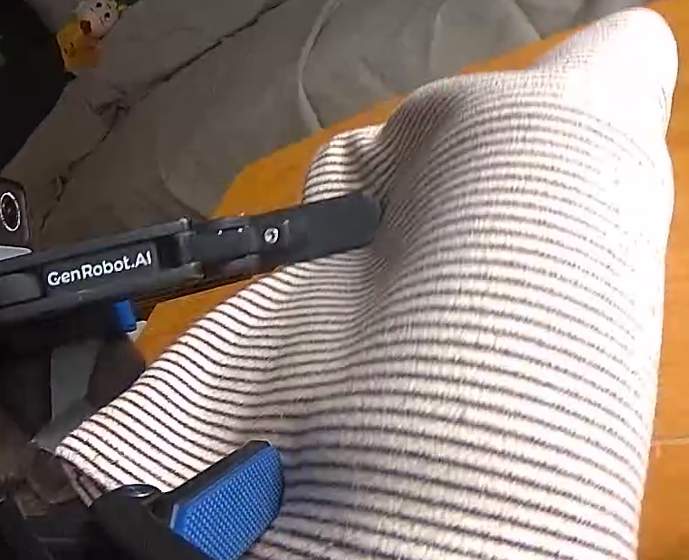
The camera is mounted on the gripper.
1. depth from camera for the spot at x=374, y=66
(a) 38.5 inches (b) 76.0 inches (c) 150.2 inches (d) 19.5 inches
a
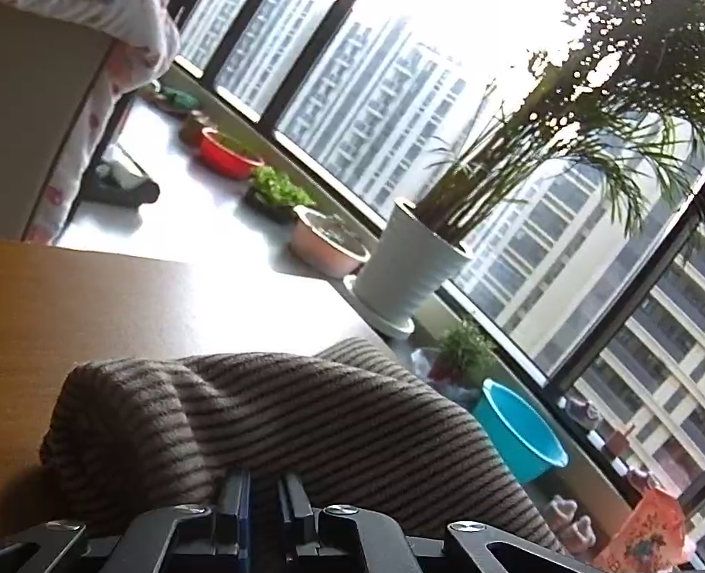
2. depth from camera for the spot at x=691, y=127
(a) 67.4 inches (b) 40.3 inches
a
